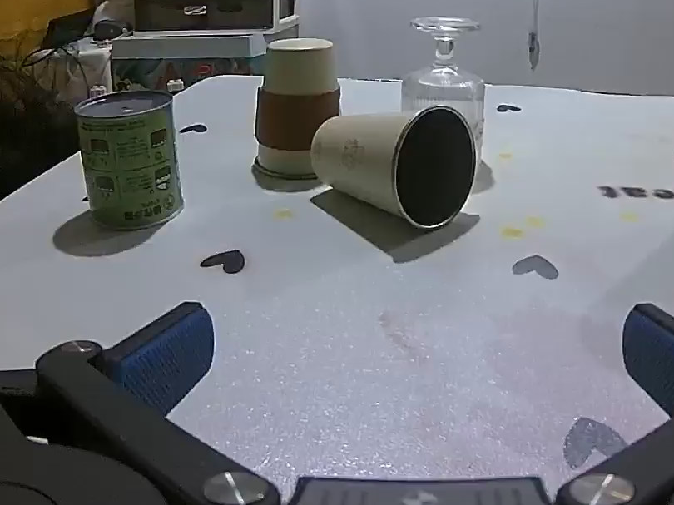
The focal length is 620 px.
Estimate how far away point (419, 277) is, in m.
0.359
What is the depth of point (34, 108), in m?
0.870
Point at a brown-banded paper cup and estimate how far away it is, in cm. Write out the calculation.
Location: (301, 91)
Edges: (257, 106), (339, 110)
Size in pixels = sqrt((339 - 257)**2 + (110 - 106)**2) = 82 px
Actual size ~ 6.7 cm
Depth = focal length * actual size / size in pixels = 620 * 6.7 / 82 = 50.7 cm
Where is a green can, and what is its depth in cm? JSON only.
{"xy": [126, 132], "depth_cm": 38.0}
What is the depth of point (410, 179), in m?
0.412
